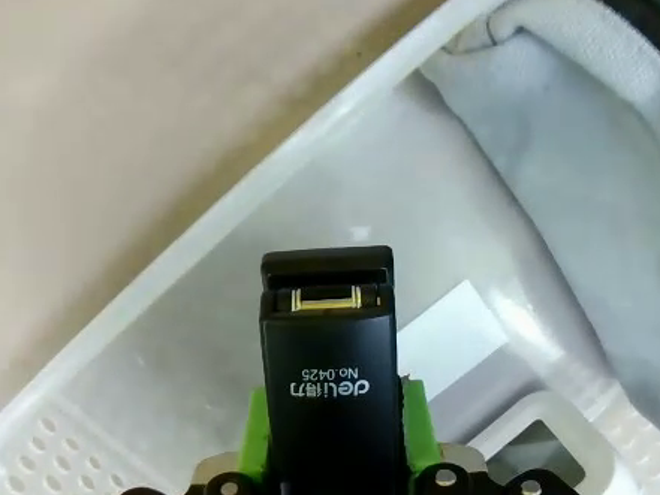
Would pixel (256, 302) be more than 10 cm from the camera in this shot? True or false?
True
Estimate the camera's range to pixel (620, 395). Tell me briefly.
Looks like 23.0 cm.
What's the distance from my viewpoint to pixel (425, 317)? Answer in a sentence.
It's about 20.9 cm away.
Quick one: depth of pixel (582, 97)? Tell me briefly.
12.6 cm or so.
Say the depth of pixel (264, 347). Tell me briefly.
10.9 cm, roughly.
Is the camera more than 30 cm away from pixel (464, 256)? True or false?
False
